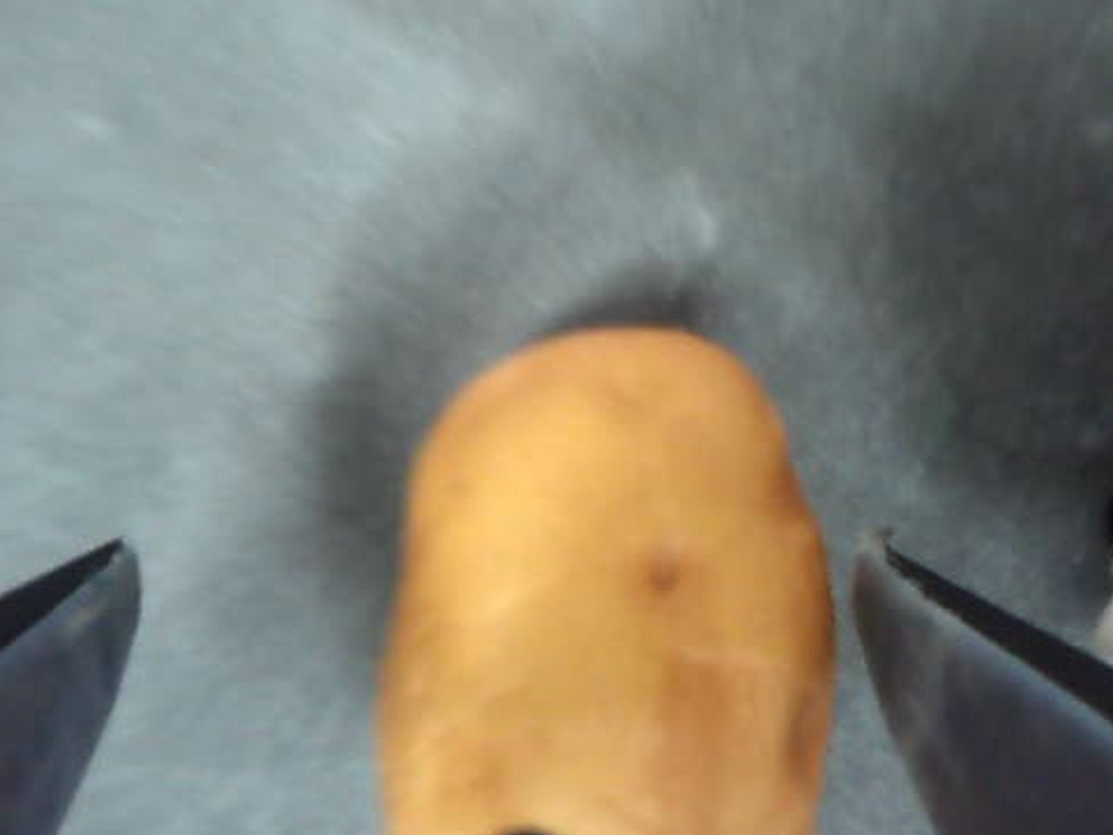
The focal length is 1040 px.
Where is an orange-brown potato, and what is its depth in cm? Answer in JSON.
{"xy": [611, 658], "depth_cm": 11.4}
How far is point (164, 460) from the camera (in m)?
0.17
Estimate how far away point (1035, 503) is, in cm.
17.8
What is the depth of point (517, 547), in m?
0.13
